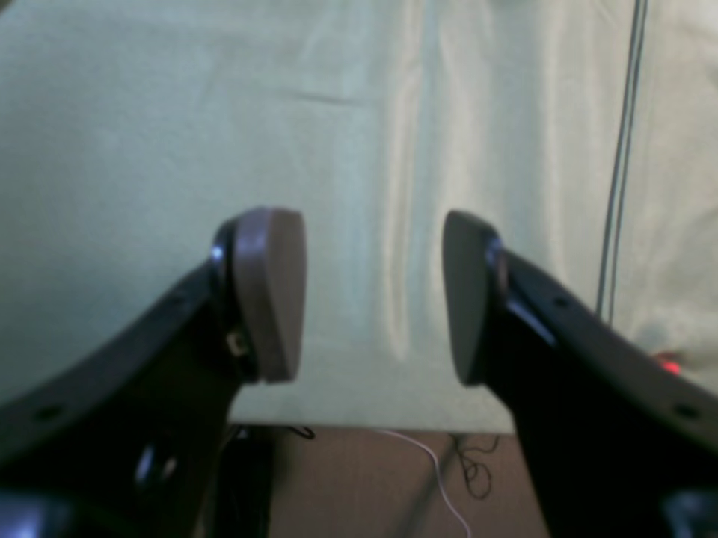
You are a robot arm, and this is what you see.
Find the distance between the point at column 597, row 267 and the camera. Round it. 23 centimeters
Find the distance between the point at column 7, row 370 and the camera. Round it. 21 centimeters
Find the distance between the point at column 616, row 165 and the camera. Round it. 24 centimeters
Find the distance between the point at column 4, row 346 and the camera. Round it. 21 centimeters
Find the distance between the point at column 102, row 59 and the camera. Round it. 22 centimeters
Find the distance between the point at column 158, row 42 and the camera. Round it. 22 centimeters
